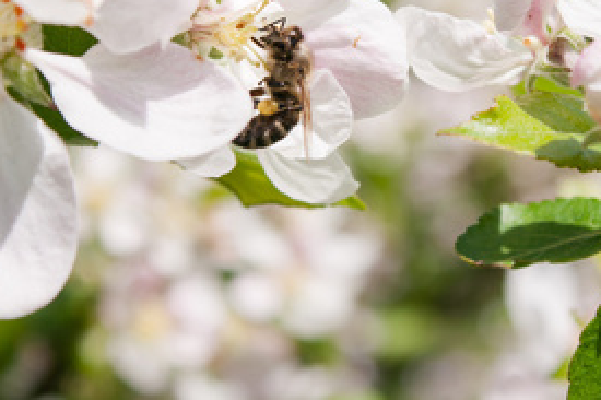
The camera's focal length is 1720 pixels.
In the real scene, the white apple blossom at x=9, y=140 and the spot at pixel x=304, y=114 are separated by 4 centimeters, point to point.
Comparing the white apple blossom at x=9, y=140 with the bee, the object at greater depth is the bee.
The pink tinged petal at x=3, y=210 appears at a camera distance of 17 centimeters.
The distance between the lens and the spot at pixel x=202, y=108 is 18 centimeters.
The range from the camera to the spot at pixel x=304, y=114 is 20 centimeters.
The camera is separated from the spot at pixel x=551, y=62 by 20 centimeters.
The camera sees the spot at pixel x=313, y=16 at a depth of 20 centimeters.
